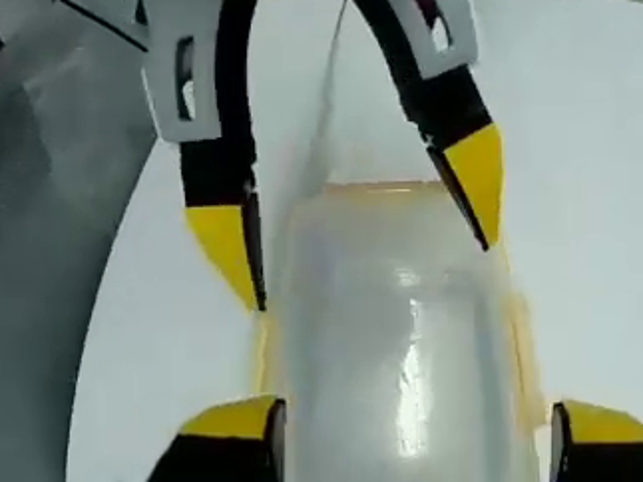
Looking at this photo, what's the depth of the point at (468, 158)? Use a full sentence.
The z-distance from the camera to the point at (468, 158) is 0.130 m.
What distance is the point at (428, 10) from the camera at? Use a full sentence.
In this image, the depth of the point at (428, 10) is roughly 0.112 m.
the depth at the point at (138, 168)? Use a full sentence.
The point at (138, 168) sits 0.386 m from the camera.
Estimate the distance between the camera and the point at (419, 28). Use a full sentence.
In this image, the depth of the point at (419, 28) is roughly 0.113 m.
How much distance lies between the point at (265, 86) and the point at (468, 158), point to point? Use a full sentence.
The segment joining the point at (265, 86) and the point at (468, 158) has a length of 0.307 m.
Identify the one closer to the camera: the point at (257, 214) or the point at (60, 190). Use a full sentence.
Depth-wise, of the point at (257, 214) and the point at (60, 190), the nearer is the point at (257, 214).
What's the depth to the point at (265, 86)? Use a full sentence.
From the lens, the point at (265, 86) is about 0.391 m away.
